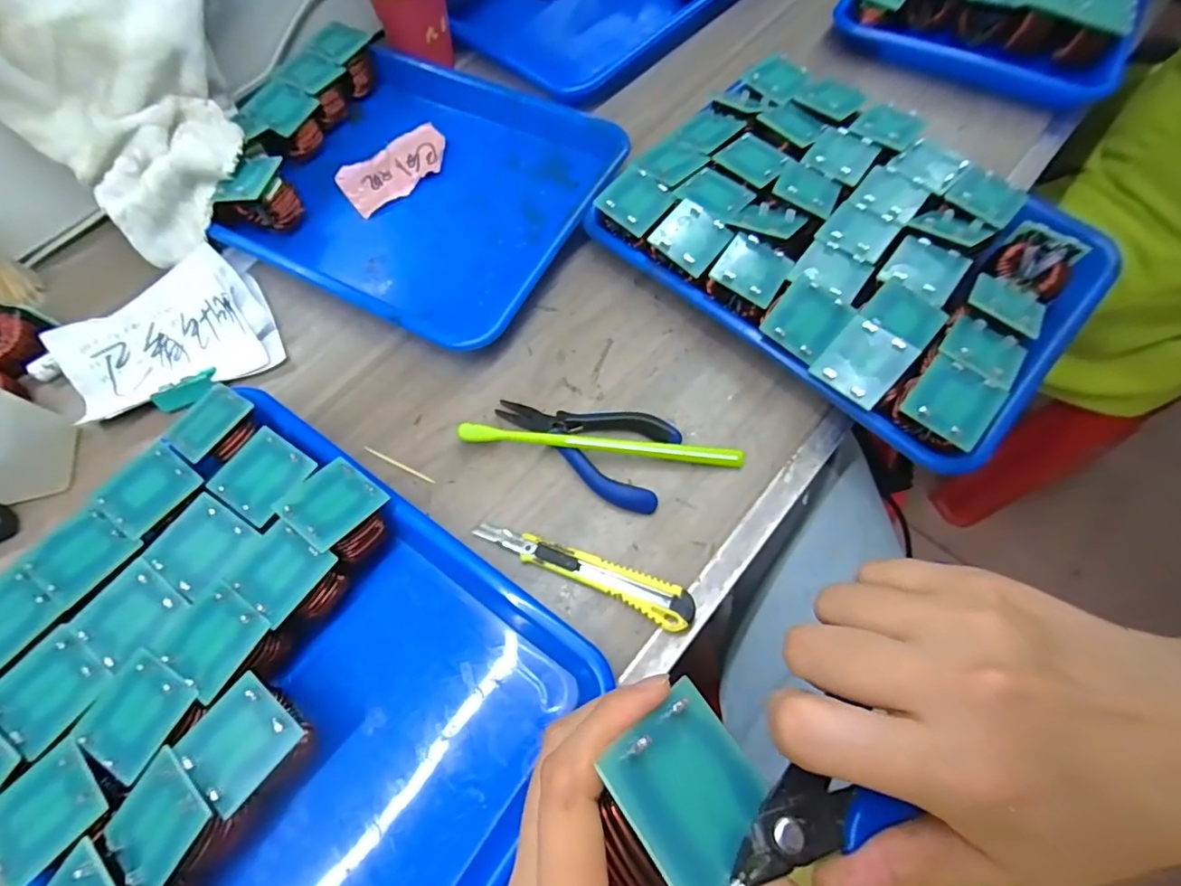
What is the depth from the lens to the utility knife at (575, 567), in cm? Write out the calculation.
Edges: (483, 525), (691, 625)
True size across the line of sight: about 14.2 cm
Apparent size = sqrt((691 - 483)^2 + (625 - 525)^2) = 231 px
Focal length: about 550 px
Depth = focal length * true size / apparent size = 550 * 14.2 / 231 = 33.8 cm
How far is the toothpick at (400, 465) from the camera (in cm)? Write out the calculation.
Edges: (364, 448), (435, 483)
True size across the line of sight: about 5.5 cm
Apparent size = sqrt((435 - 364)^2 + (483 - 448)^2) = 79 px
Depth = focal length * true size / apparent size = 550 * 5.5 / 79 = 38.3 cm
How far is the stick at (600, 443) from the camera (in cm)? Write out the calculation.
Edges: (456, 431), (744, 459)
True size across the line of sight: about 19.5 cm
Apparent size = sqrt((744 - 456)^2 + (459 - 431)^2) = 289 px
Depth = focal length * true size / apparent size = 550 * 19.5 / 289 = 37.1 cm
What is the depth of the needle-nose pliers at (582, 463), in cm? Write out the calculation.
Edges: (500, 401), (655, 510)
True size across the line of sight: about 12.8 cm
Apparent size = sqrt((655 - 500)^2 + (510 - 401)^2) = 189 px
Depth = focal length * true size / apparent size = 550 * 12.8 / 189 = 37.2 cm
